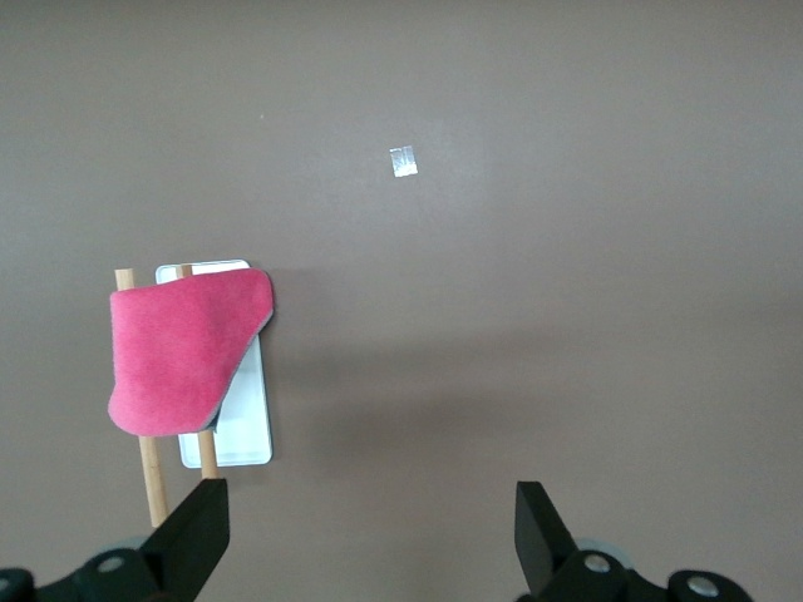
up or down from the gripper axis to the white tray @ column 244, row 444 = down
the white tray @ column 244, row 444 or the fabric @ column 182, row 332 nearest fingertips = the fabric
